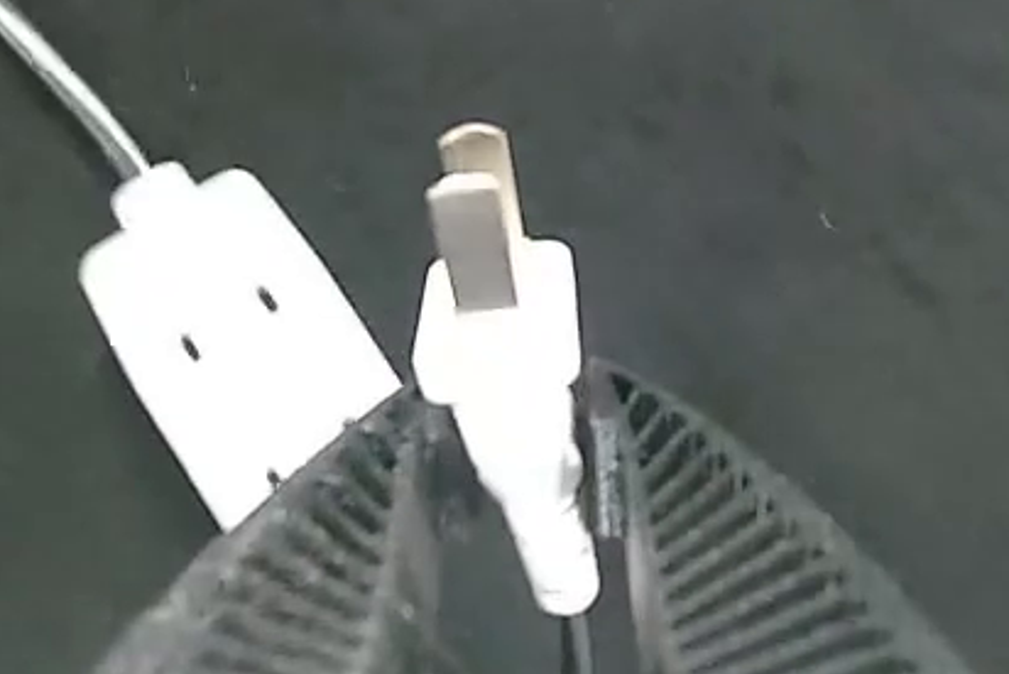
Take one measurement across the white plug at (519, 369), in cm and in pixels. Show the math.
Physical size: about 1.8 cm
Opposite edges: (418, 377), (582, 365)
Size in the image = sqrt((582 - 418)^2 + (377 - 365)^2) = 164 px
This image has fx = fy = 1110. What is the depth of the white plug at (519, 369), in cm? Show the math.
Depth = focal length * physical size / size in the image = 1110 * 1.8 / 164 = 12.2 cm
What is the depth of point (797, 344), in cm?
19.1
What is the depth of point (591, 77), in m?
0.191
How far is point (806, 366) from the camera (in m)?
0.190
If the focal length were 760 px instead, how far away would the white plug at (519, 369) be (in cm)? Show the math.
Depth = focal length * physical size / size in the image = 760 * 1.8 / 164 = 8.3 cm
